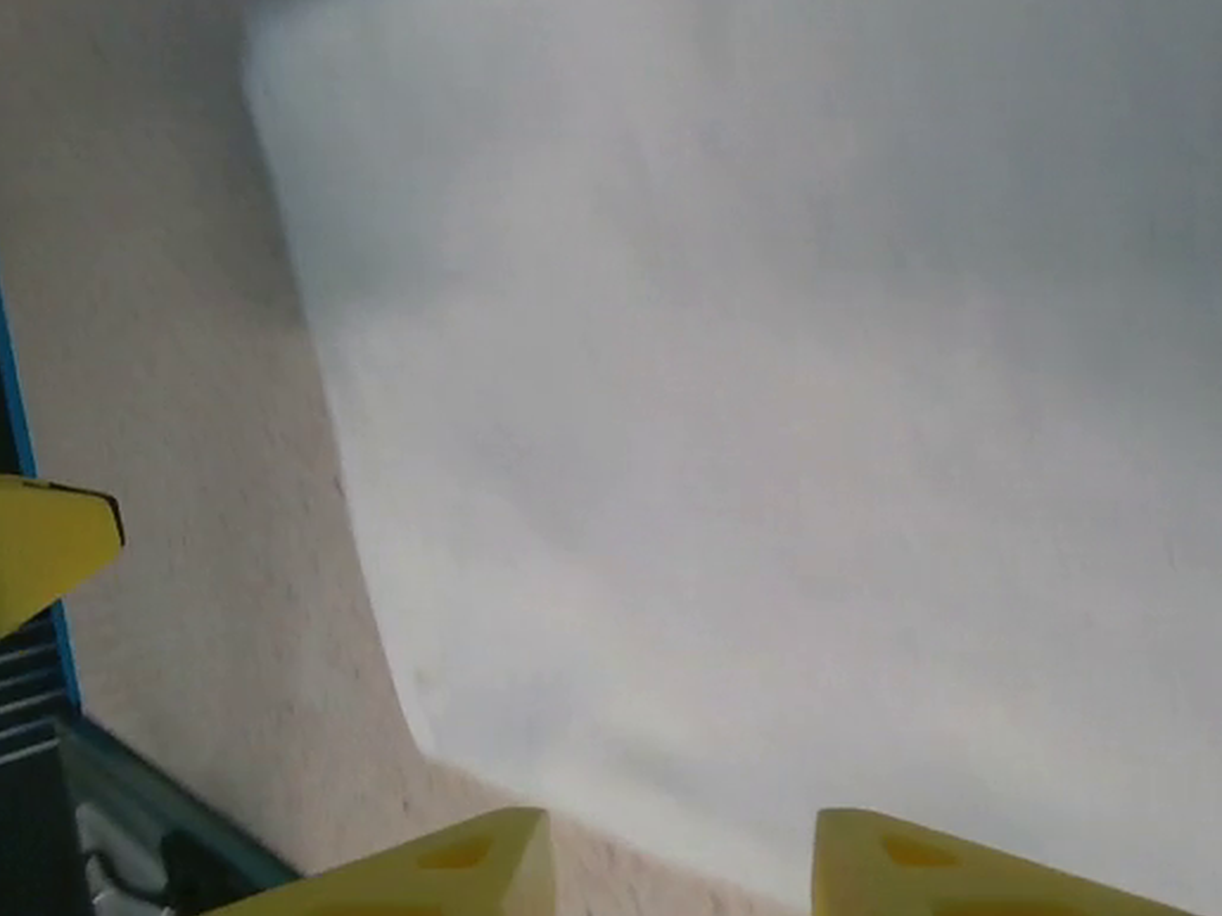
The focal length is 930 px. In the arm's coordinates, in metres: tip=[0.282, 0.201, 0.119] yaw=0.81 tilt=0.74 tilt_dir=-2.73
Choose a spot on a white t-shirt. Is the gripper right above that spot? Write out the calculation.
White t-shirt: at (902, 357)
Spot straight below the gripper: (1051, 604)
Gap right in the picture ≈ -0.031 m
Gap up in the picture ≈ 0.045 m
Picture right, in the arm's axes = (cos(yaw), sin(yaw)) = (cos(0.81), sin(0.81)) = (0.689, 0.724)
Picture up, in the arm's axes = (-sin(yaw), cos(yaw)) = (-0.724, 0.689)
Move = gap right * picture right + gap up * picture up = -0.031 * (0.689, 0.724) + 0.045 * (-0.724, 0.689) = (-0.054, 0.009) m
Goal = tip + move = (0.282, 0.201) + (-0.054, 0.009) = (0.228, 0.210) m
Distance to move = sqrt((-0.054)^2 + 0.009^2) = 0.055 m
Lined up (within 0.02 m)? 0.055 >= 0.02, so no
